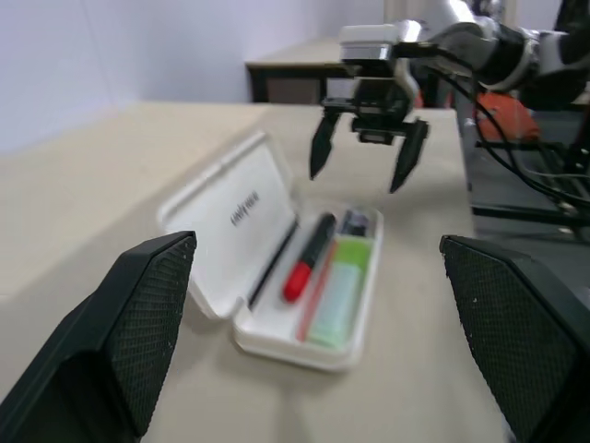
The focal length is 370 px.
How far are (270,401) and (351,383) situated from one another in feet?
0.163

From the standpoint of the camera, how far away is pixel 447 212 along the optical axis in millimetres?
387

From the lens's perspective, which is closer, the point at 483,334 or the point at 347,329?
the point at 483,334

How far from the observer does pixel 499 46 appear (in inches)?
14.05

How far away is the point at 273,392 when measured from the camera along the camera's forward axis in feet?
0.711

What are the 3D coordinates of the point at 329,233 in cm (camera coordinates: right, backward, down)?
(3.4, -35.0, 1.0)

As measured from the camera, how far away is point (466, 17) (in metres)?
0.343

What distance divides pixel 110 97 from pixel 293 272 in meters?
0.736

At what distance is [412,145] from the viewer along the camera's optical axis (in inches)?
13.54

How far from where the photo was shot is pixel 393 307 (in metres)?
0.272

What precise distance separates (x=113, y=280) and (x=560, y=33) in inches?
18.22

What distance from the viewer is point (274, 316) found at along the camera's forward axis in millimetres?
264

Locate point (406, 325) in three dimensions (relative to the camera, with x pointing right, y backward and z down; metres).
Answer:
(0.079, -0.256, 0.072)

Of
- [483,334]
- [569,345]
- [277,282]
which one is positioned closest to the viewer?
[569,345]

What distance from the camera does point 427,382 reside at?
0.216 m

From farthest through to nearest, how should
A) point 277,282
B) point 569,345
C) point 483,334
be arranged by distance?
point 277,282 → point 483,334 → point 569,345

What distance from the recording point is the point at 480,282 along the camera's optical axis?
0.082 meters

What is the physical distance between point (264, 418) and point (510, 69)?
397 mm

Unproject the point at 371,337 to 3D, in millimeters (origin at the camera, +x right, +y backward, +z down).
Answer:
(52, -247, 78)

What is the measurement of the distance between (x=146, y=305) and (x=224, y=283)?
19.6 centimetres

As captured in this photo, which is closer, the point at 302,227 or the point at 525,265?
the point at 525,265

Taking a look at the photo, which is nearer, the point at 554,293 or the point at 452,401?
the point at 554,293

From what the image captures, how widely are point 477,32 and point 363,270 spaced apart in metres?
0.260
